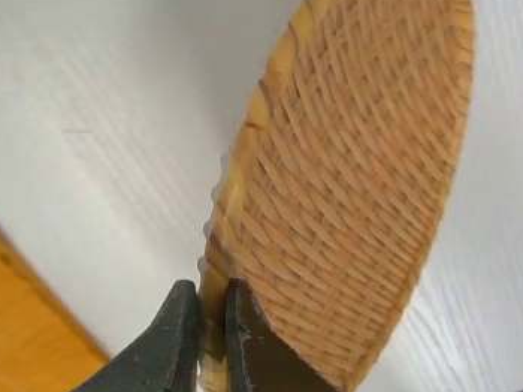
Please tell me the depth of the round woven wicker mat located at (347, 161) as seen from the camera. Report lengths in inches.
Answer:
About 7.8 inches
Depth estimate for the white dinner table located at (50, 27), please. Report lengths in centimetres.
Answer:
About 22.0 centimetres
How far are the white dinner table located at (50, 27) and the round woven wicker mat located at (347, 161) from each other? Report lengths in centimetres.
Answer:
About 12.3 centimetres
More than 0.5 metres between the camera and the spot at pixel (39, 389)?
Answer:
Nope
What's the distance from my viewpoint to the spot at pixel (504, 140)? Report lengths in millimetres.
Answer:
About 276 millimetres
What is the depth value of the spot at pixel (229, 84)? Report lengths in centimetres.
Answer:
About 24.2 centimetres
